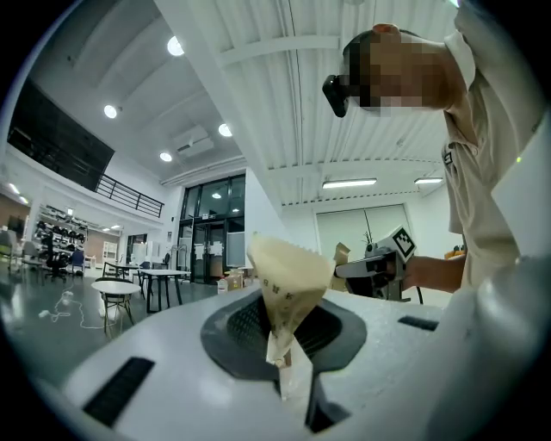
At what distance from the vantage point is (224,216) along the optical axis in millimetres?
4954

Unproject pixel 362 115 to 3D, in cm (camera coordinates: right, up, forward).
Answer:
(117.3, 139.6, 127.9)

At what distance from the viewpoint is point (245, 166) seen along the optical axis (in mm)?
5058

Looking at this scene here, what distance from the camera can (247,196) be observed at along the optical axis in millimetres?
4724

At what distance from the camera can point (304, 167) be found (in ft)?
7.737

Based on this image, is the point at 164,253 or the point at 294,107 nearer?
the point at 294,107

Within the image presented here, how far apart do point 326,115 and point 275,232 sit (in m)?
3.436

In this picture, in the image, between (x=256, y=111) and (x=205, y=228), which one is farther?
(x=205, y=228)

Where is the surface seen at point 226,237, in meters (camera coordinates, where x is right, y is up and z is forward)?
(-1.883, -0.701, 4.784)

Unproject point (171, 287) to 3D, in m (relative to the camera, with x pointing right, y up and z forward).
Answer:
(-3.305, -2.169, 3.189)

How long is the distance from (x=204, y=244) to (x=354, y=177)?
5578mm

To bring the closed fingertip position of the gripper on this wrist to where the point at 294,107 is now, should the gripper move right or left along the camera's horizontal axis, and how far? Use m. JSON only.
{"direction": "right", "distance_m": 0.219}

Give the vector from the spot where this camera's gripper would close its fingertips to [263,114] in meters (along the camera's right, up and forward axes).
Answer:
(-0.167, 1.340, 1.238)

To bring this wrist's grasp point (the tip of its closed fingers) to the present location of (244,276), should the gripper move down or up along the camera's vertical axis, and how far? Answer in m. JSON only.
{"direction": "down", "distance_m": 1.695}

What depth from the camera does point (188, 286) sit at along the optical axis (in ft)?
12.072

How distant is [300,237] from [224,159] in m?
4.318

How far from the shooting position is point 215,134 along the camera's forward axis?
170.93 inches

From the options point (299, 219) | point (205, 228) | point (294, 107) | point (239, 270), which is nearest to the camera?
point (294, 107)

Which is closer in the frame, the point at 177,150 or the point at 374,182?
the point at 374,182

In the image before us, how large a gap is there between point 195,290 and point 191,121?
599.9cm

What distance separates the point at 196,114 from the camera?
3.552 meters

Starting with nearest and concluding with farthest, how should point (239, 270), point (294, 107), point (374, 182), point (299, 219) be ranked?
point (294, 107), point (374, 182), point (239, 270), point (299, 219)

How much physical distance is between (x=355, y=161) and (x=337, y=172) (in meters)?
0.436

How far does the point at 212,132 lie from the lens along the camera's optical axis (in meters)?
4.313

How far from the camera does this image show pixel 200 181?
549.2 centimetres

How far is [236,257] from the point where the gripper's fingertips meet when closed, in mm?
4836

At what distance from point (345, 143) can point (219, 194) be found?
16.904 ft
